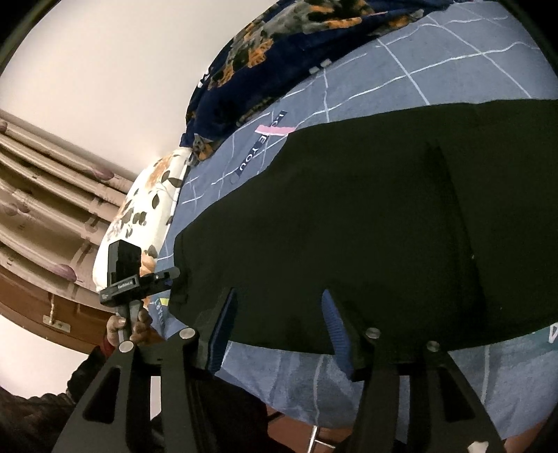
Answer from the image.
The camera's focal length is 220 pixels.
**Report the depth value at the floral blanket at pixel <265, 56>. [metres] Tell me briefly.**
Close to 0.302 m.

**Check which of the spot at pixel <346, 317> and the spot at pixel <167, 68> is farther from the camera. Answer in a sentence.**
The spot at pixel <167, 68> is more distant.

**please estimate depth for the spot at pixel <132, 107>
[metres] Tell me briefly.**
Maybe 0.573 m.

**What's the length of the vector from the spot at pixel <132, 107> to the floral blanket at pixel <265, 56> (metres)? Answer in a sentence.**
They're about 0.618 m apart.

**What is the depth value of the spot at pixel <457, 243> (metres)? Answer in a sentence.**
The camera is 0.099 m from the spot at pixel <457, 243>.

**Please report the distance between the lens and the spot at pixel <175, 97>. [metres] Answer in a sentence.**
That's 0.561 m.

**How far away from the viewer does the spot at pixel <162, 356> sit (metres)? Tell me briefly.**
About 0.067 m.

**In the actual world, the spot at pixel <167, 68> is how far from the spot at pixel <457, 243> (metres)? Tell me briefly.**
Around 0.787 m.

